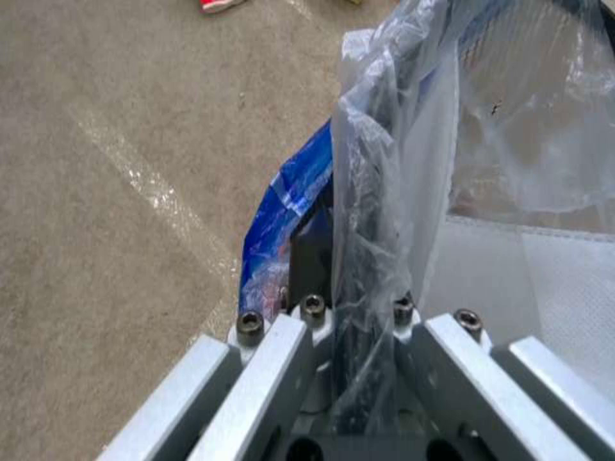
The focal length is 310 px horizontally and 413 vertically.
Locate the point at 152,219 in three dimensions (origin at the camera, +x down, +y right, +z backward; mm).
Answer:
(-11, -249, -505)

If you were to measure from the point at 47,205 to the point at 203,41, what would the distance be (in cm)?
39.6

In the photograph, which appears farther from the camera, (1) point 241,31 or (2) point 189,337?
(1) point 241,31

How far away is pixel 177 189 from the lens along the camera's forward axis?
1.759ft

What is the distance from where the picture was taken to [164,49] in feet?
2.178

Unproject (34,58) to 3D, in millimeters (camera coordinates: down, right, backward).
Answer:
(-238, -510, -586)

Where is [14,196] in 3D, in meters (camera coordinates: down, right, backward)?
(-0.035, -0.442, -0.472)

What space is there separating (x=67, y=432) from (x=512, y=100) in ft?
1.636

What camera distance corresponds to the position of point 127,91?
0.600 m

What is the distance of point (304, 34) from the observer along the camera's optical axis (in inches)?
30.64

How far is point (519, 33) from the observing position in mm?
127

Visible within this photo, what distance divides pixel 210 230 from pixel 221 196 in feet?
0.179

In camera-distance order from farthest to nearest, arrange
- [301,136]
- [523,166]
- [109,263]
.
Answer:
1. [301,136]
2. [109,263]
3. [523,166]

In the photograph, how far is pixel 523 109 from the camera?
0.148 meters

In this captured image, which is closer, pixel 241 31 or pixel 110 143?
pixel 110 143

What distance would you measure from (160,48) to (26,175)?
0.311m

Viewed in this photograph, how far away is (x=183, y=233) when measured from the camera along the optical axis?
19.97 inches

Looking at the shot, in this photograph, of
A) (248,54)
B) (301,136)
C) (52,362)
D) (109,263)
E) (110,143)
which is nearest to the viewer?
(52,362)

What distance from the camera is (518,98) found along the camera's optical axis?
5.69 inches

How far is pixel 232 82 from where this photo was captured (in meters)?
0.664

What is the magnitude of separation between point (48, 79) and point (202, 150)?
298 mm

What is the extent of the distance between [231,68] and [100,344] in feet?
1.553

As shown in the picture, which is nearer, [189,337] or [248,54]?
[189,337]
